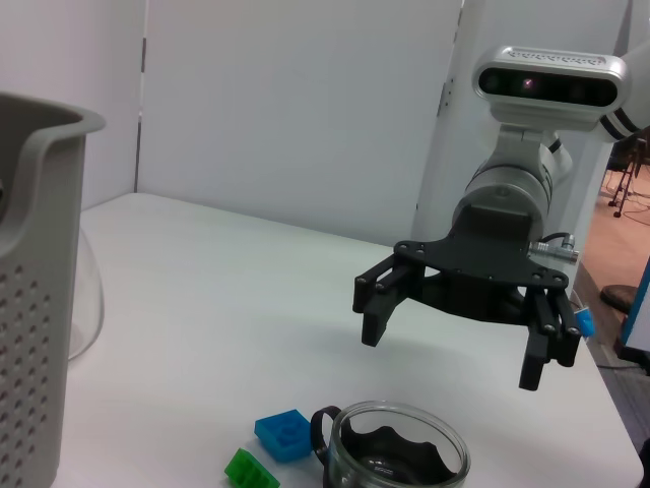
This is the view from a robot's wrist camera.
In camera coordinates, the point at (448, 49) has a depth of 771 millimetres.
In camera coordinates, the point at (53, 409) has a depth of 297 millimetres.
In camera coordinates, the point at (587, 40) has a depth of 751 millimetres.
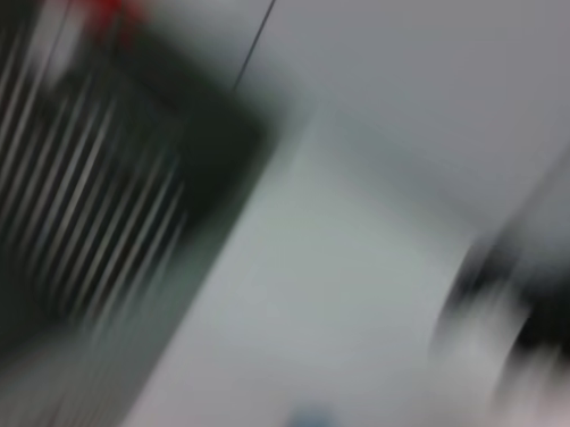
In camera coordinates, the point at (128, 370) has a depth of 315 millimetres.
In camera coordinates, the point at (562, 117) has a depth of 823 millimetres.
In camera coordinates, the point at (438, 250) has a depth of 781 millimetres.
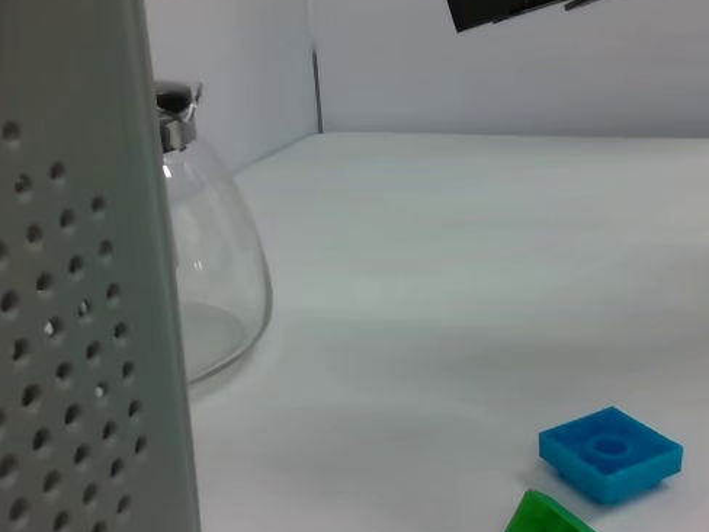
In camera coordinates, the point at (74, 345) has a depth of 188 millimetres.
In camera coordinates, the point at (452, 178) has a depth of 641 millimetres.
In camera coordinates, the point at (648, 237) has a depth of 496 millimetres.
